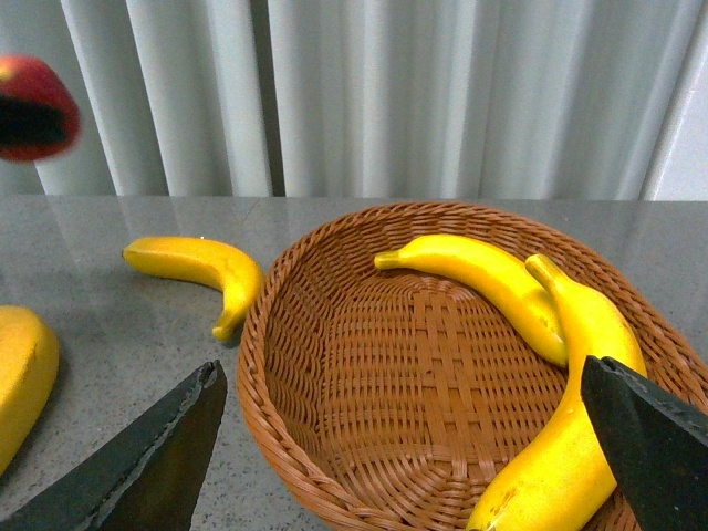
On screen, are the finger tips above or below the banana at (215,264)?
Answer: Below.
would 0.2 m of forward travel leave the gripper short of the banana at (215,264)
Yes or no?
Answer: Yes.
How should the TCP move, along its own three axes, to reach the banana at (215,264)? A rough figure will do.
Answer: 0.13 m left, 0.12 m down and 0.27 m forward.
